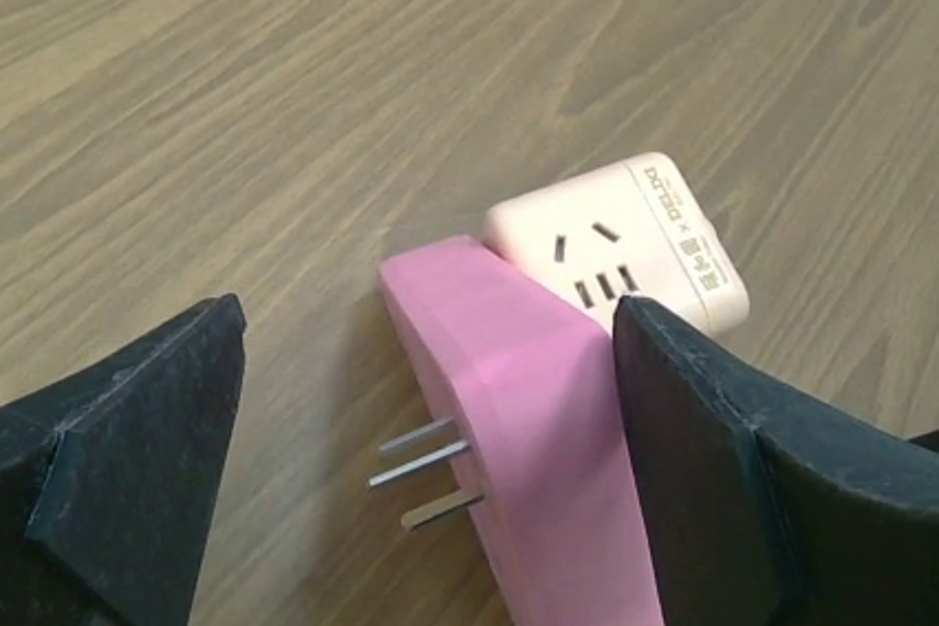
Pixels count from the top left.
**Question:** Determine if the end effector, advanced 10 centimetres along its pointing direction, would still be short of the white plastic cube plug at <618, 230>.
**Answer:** No

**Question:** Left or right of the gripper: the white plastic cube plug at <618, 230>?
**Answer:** Right

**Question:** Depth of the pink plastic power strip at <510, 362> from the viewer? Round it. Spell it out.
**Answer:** Sixteen centimetres

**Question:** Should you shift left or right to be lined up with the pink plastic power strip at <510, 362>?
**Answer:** Right

